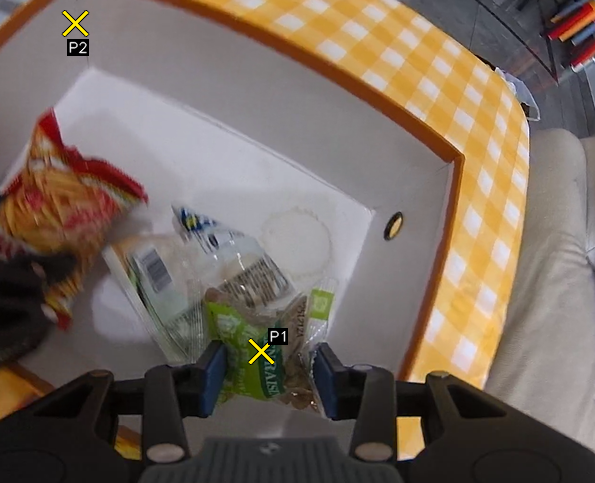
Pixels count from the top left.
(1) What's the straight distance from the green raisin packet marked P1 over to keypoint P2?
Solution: ~10.5 inches
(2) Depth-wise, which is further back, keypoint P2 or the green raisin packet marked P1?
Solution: Keypoint P2
